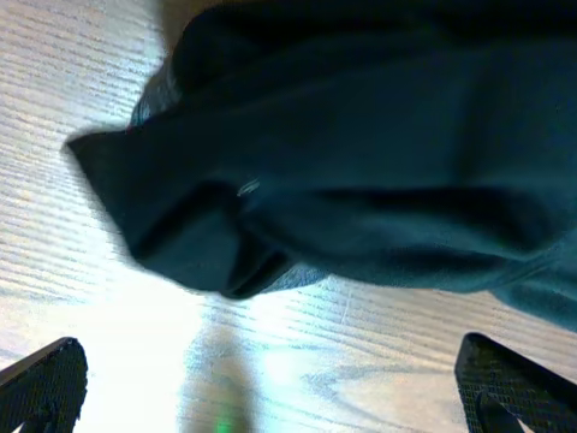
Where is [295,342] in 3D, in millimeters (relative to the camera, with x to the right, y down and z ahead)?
(4, 78, 243)

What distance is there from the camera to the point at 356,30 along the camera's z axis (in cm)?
13.9

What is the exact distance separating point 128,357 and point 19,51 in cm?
18.5

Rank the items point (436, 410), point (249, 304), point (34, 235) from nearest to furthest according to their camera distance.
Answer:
point (34, 235) → point (249, 304) → point (436, 410)

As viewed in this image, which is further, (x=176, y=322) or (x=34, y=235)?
(x=176, y=322)

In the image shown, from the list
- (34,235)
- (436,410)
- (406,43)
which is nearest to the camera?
(406,43)

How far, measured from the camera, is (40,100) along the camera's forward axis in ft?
0.499

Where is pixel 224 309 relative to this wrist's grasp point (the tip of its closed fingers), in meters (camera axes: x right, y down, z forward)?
(-0.030, 0.020, 0.130)

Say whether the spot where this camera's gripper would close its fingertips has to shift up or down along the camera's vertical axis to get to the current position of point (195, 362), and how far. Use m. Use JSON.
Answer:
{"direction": "down", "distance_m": 0.061}

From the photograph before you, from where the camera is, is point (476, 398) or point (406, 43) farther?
point (406, 43)

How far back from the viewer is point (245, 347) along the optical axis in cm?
24.4

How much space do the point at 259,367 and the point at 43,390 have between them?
19.5cm

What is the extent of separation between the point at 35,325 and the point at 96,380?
2.37 inches

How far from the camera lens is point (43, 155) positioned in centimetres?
16.5

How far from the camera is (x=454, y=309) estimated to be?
236 millimetres

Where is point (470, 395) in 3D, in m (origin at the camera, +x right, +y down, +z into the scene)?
(0.042, 0.041, 0.092)

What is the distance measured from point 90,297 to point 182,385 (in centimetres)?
9.4

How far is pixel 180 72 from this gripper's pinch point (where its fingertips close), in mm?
107

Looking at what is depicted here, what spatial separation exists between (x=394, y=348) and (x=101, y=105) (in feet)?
0.711

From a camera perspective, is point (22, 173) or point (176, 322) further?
point (176, 322)

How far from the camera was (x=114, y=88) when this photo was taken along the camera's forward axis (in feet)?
0.499

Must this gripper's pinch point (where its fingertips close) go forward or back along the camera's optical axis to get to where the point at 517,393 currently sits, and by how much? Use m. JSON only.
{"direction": "back", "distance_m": 0.019}

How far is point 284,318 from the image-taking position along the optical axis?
0.231m

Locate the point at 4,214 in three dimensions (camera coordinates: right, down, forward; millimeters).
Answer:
(-139, -1, 180)

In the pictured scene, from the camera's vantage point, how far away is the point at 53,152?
0.540ft

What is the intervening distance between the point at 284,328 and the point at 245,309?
28 mm

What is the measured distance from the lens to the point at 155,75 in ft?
0.494
